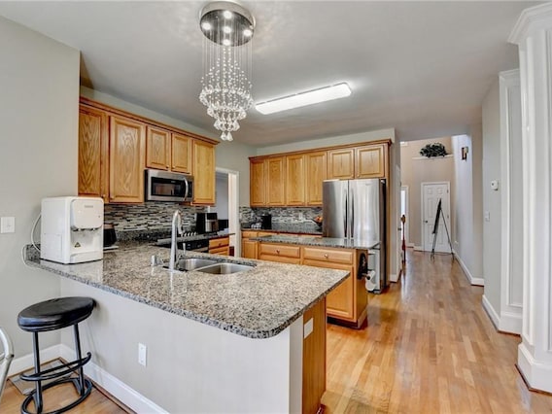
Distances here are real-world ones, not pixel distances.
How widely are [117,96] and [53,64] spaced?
109 centimetres

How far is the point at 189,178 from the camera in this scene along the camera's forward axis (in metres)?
3.74

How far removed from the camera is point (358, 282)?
279 centimetres

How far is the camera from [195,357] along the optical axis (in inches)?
54.5

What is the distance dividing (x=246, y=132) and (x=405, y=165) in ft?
19.6

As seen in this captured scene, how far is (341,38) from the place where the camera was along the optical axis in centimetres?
207

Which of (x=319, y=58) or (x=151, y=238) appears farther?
(x=151, y=238)

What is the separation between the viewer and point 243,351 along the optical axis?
1.24 meters

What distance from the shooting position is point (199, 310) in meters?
1.09

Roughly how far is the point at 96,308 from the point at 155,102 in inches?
100

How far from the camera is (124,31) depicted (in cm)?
204

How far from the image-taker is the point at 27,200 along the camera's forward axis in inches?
80.1

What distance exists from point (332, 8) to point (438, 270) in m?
5.35

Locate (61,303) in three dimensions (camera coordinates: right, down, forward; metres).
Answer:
(-1.38, 0.63, 1.75)

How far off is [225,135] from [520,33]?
237 cm

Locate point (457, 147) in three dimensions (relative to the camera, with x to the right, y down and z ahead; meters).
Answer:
(4.49, -1.48, 6.55)

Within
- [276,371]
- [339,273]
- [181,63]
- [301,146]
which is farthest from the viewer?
[301,146]

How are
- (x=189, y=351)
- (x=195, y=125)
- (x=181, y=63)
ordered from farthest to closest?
(x=195, y=125)
(x=181, y=63)
(x=189, y=351)

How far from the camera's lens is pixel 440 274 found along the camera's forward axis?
16.6ft

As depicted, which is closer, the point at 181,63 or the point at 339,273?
the point at 339,273

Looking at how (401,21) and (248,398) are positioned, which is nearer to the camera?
(248,398)

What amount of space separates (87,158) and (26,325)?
5.63ft

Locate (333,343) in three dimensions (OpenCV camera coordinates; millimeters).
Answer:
(543, 1275, 2492)
